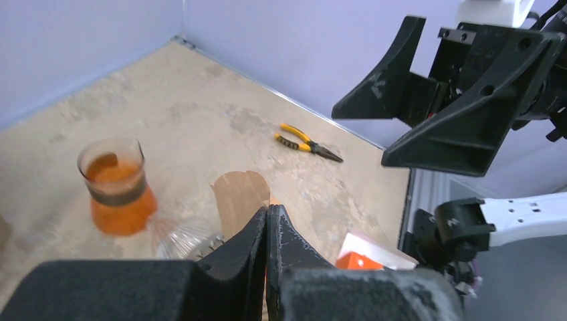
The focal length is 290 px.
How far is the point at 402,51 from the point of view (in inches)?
10.70

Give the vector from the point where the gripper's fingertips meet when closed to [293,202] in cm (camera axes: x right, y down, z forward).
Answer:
(1.8, 5.1, 40.6)

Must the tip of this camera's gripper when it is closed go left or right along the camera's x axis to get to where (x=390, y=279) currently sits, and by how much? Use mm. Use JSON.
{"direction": "right", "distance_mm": 20}

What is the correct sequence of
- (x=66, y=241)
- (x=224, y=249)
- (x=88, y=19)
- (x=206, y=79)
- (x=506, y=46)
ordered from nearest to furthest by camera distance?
(x=224, y=249) < (x=506, y=46) < (x=66, y=241) < (x=88, y=19) < (x=206, y=79)

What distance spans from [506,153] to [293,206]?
53.1 centimetres

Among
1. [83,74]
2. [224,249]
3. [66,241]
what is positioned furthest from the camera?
[83,74]

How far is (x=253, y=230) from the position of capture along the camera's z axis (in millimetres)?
107

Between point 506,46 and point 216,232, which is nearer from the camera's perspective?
point 506,46

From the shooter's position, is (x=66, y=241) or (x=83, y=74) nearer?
(x=66, y=241)

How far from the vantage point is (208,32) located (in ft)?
2.597

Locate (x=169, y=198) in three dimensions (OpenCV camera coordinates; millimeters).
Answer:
(-201, 61, 485)

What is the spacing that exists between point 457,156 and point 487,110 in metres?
0.038

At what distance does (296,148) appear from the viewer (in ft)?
2.097

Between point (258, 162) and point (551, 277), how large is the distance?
2.238 feet

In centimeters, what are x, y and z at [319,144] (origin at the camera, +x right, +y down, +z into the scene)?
(7.5, -4.4, 68.0)

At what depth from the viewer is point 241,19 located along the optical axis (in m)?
0.728

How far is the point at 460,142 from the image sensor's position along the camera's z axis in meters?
0.209

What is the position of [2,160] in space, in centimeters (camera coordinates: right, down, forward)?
(-44.7, -0.3, 44.5)

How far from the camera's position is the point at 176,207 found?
478 millimetres

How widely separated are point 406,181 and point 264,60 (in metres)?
0.481

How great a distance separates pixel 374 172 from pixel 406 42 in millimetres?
437

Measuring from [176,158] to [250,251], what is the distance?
0.493 metres

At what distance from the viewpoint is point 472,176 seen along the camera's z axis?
8.44 inches

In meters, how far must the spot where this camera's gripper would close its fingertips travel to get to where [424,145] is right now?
0.127

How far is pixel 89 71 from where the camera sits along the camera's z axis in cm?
59.7

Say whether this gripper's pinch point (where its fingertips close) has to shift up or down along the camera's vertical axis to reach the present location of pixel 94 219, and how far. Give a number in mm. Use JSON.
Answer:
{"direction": "down", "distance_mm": 58}

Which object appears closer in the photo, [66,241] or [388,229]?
[66,241]
